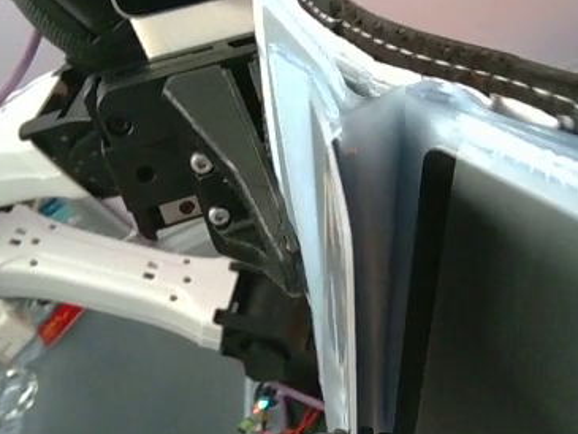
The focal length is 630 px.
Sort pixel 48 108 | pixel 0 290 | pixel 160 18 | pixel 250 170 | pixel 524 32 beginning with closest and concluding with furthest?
pixel 250 170 → pixel 160 18 → pixel 48 108 → pixel 0 290 → pixel 524 32

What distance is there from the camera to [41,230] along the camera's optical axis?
1.586 ft

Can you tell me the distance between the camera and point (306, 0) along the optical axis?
0.341 ft

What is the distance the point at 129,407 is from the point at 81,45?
551 mm

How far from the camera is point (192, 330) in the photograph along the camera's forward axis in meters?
0.491

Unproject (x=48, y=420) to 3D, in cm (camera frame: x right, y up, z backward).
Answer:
(-29.1, -24.8, -77.5)

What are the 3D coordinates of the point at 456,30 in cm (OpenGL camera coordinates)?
(18.8, 20.7, -68.9)

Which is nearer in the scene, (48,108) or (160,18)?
(160,18)

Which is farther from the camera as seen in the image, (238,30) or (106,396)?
(106,396)

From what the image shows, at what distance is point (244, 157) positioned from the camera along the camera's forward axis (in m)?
0.175

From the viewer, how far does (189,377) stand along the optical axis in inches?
27.22

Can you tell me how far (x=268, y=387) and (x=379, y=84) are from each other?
56.1cm

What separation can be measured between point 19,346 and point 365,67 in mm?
903

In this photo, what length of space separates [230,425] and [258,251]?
1.551 feet

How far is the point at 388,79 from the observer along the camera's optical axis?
85 millimetres

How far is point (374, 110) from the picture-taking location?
3.24 inches

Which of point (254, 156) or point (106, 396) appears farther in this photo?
point (106, 396)

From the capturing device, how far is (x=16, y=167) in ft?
1.191

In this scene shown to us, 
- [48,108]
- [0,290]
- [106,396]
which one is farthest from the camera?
[106,396]

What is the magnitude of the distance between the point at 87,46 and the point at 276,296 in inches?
11.24

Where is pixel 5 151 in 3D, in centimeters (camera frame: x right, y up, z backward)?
(-15.3, 3.5, -35.6)

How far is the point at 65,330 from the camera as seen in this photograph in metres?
0.877

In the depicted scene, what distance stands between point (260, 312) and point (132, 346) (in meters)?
0.347
